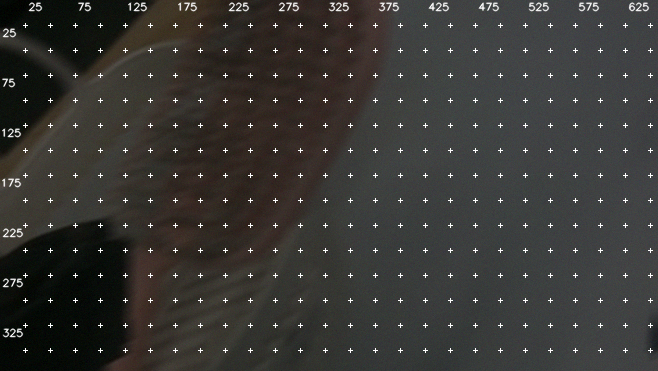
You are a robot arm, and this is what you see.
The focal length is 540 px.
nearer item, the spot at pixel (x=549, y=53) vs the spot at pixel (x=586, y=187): the spot at pixel (x=586, y=187)
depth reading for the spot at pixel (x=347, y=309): 24.5 centimeters
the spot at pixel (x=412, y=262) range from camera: 25.2 centimeters
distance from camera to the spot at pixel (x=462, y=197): 26.4 centimeters
